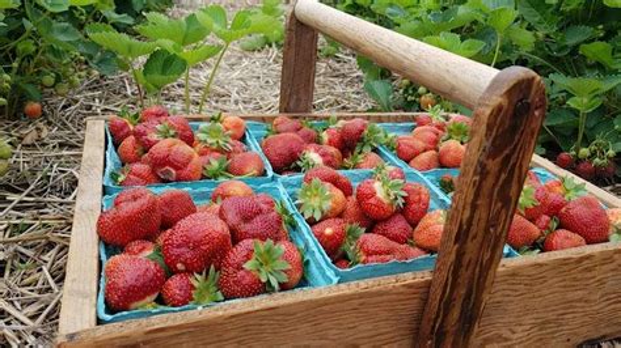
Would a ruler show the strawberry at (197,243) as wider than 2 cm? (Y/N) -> Y
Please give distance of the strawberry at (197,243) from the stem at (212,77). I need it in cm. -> roughly 42.8 cm
